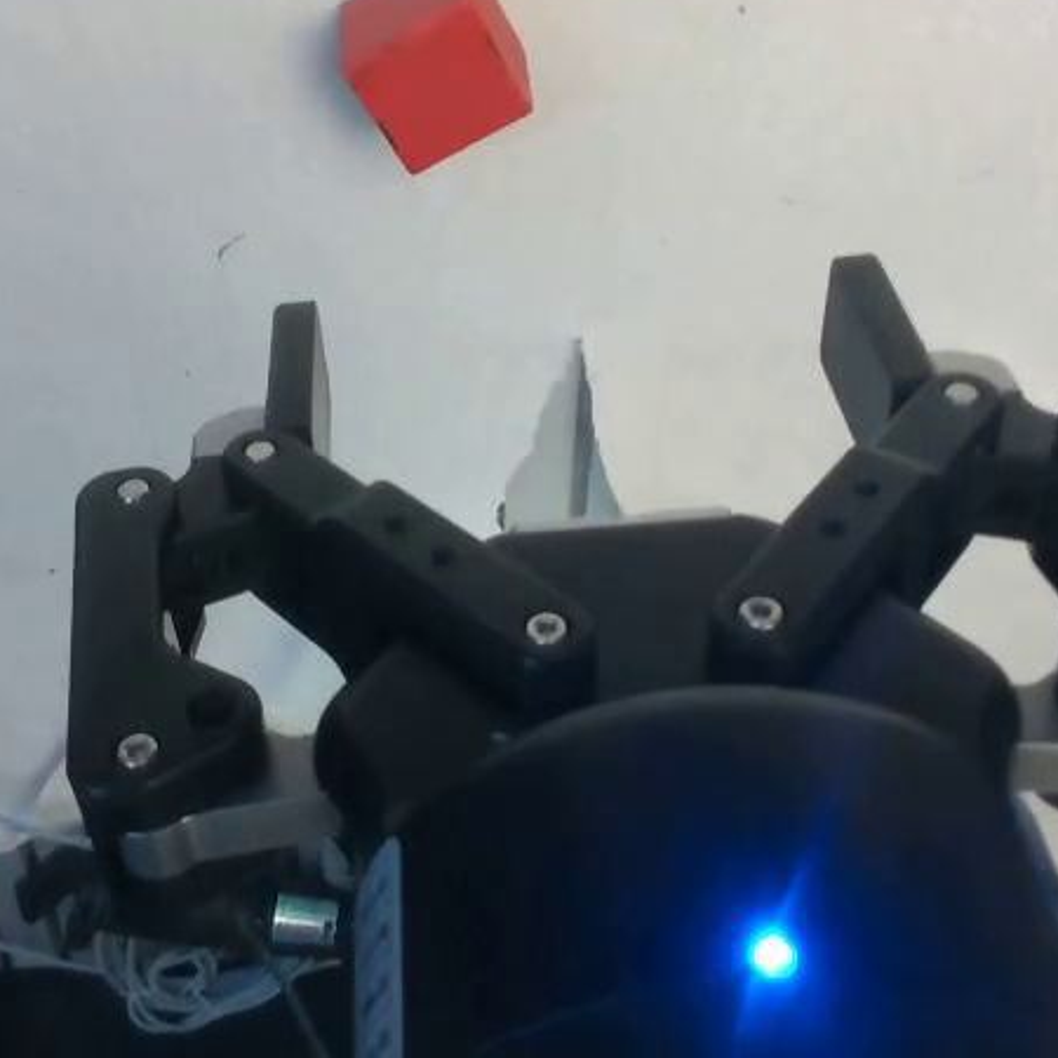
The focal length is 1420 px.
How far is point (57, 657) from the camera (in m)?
0.759
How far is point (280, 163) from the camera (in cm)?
56.0
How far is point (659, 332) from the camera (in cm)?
61.6
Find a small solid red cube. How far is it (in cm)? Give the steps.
Position in the image: (438, 50)
Edges: (358, 98), (506, 17)
Apparent size = sqrt((506 - 358)^2 + (98 - 17)^2) = 169 px
Actual size ≈ 5.8 cm
Depth = focal length * actual size / apparent size = 1420 * 5.8 / 169 = 48.7 cm
